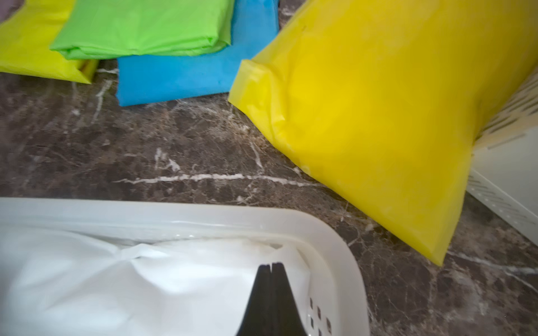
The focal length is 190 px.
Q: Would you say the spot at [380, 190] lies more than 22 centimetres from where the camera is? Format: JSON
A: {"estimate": false}
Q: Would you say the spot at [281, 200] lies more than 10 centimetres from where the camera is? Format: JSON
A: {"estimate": true}
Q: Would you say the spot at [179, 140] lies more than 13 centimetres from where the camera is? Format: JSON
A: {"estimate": true}
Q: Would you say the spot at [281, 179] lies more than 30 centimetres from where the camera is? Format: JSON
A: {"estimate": false}
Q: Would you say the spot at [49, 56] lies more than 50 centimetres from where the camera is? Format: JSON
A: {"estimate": false}
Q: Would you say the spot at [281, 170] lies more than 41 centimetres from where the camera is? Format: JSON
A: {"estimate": false}
